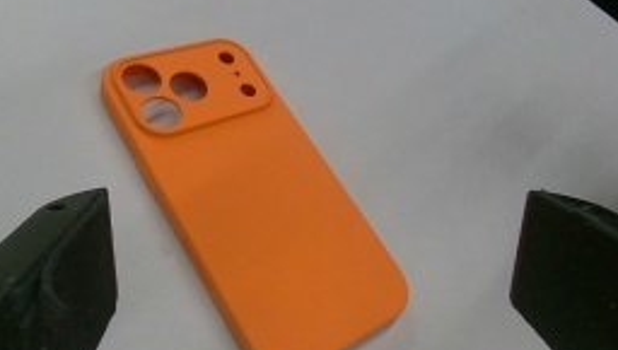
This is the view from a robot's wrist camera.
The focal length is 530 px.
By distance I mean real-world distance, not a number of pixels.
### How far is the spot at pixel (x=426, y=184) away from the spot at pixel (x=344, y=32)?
Between the spot at pixel (x=426, y=184) and the spot at pixel (x=344, y=32), the distance is 10.4 centimetres.

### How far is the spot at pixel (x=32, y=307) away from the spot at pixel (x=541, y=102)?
Between the spot at pixel (x=32, y=307) and the spot at pixel (x=541, y=102), the distance is 33.6 centimetres.

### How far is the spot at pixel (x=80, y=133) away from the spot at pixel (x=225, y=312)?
Between the spot at pixel (x=80, y=133) and the spot at pixel (x=225, y=312), the distance is 9.7 centimetres.

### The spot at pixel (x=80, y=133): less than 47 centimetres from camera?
Yes.

